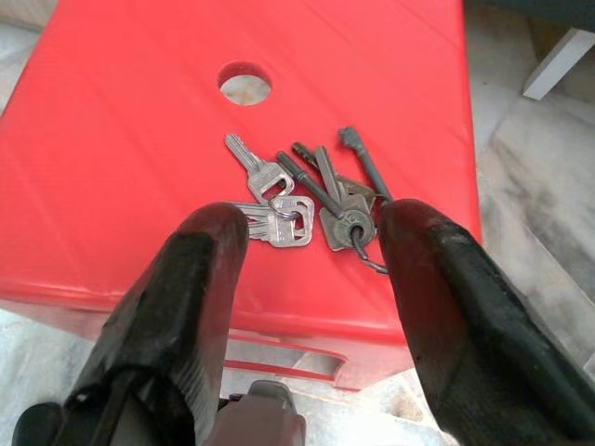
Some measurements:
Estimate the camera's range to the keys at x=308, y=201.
The depth is 17.7 centimetres.
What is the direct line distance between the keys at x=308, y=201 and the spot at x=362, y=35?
About 12.4 centimetres apart.
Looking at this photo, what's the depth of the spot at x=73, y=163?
The spot at x=73, y=163 sits about 18.7 centimetres away.
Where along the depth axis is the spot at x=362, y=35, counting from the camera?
Its depth is about 23.3 centimetres.
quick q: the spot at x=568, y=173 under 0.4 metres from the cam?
no
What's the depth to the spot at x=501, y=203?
68.2 centimetres.
